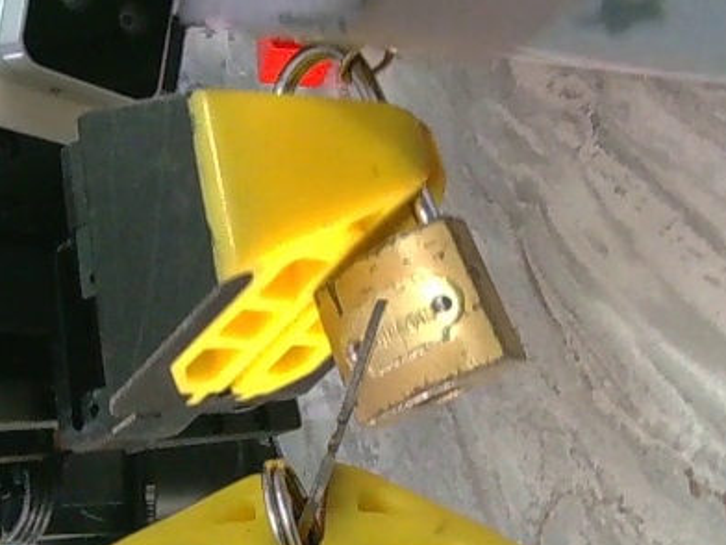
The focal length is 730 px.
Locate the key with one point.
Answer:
[350, 386]

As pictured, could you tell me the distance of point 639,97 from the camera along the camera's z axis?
0.14 meters

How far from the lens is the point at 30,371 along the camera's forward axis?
14.3 centimetres

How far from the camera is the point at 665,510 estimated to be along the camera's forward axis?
0.13m

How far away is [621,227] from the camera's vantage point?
145 millimetres

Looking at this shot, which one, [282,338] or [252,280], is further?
[282,338]

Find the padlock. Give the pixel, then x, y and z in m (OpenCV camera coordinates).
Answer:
(428,321), at (0.010, 0.008, 0.115)

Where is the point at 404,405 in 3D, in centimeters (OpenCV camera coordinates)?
(0.6, 2.1, 11.6)

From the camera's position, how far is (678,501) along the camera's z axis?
0.13m

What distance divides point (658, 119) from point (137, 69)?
0.391 feet

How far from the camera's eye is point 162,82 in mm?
181

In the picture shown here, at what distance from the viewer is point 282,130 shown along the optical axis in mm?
119

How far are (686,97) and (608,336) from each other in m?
0.05

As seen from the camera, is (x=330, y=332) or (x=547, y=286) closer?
(x=330, y=332)

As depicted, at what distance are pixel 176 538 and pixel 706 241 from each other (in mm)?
97

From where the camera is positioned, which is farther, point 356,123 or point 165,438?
point 165,438

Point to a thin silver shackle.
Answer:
(323,71)

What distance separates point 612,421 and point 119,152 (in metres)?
0.11

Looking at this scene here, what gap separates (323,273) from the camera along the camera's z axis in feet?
0.42

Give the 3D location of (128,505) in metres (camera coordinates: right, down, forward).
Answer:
(-0.131, 0.130, 0.400)
